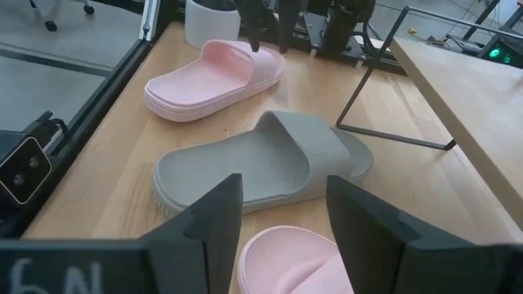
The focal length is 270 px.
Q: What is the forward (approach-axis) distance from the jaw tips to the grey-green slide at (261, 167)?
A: The forward offset of the grey-green slide at (261, 167) from the gripper's fingertips along the gripper's axis is 16.5 centimeters.
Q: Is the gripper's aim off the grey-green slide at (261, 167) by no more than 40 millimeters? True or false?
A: false
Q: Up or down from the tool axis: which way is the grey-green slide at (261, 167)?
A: In gripper coordinates, the vertical direction toward the grey-green slide at (261, 167) is down.
